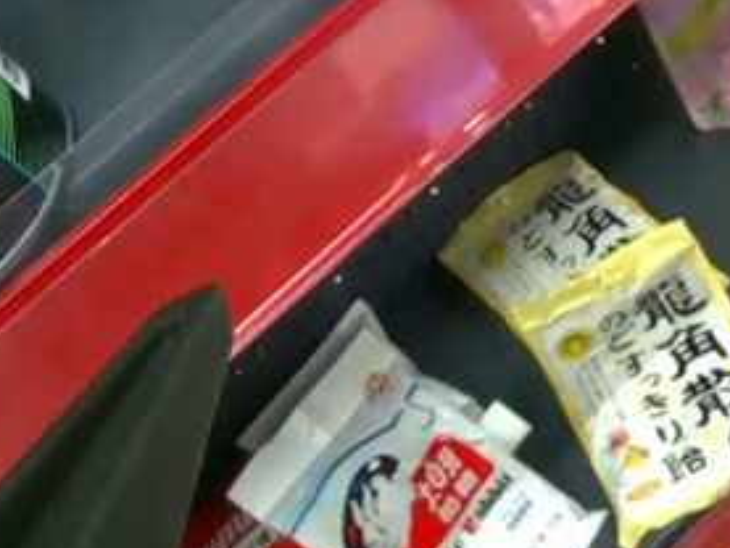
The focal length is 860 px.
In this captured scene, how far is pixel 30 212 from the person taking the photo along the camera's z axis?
0.597ft

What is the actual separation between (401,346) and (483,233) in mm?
105

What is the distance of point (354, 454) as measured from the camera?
561 mm

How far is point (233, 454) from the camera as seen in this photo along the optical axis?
65.4 centimetres

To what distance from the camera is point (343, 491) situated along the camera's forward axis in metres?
0.551

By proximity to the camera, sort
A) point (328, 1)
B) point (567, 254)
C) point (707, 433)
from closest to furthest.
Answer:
point (328, 1) → point (707, 433) → point (567, 254)

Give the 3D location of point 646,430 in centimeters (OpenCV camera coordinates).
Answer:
(17.1, 9.6, 50.6)

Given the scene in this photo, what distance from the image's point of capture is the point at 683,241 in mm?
571

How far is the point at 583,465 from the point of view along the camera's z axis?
0.529 meters

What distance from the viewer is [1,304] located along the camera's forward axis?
18.4 centimetres

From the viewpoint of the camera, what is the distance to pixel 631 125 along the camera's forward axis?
0.667 m

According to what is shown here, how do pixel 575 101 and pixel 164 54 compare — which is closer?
pixel 164 54

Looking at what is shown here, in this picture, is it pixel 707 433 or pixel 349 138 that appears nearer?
pixel 349 138

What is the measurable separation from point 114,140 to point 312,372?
0.459 meters

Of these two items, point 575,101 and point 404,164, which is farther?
point 575,101

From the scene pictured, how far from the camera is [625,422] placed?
0.515 metres

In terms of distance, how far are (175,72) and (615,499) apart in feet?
1.315

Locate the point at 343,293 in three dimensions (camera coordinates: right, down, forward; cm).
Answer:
(-1.4, 1.6, 65.9)

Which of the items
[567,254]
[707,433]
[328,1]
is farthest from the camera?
[567,254]

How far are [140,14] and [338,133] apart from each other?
5.6 centimetres

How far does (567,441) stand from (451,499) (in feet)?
0.279

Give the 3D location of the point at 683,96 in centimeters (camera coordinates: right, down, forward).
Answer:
(23.1, -12.9, 61.8)

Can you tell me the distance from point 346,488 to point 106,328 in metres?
0.386
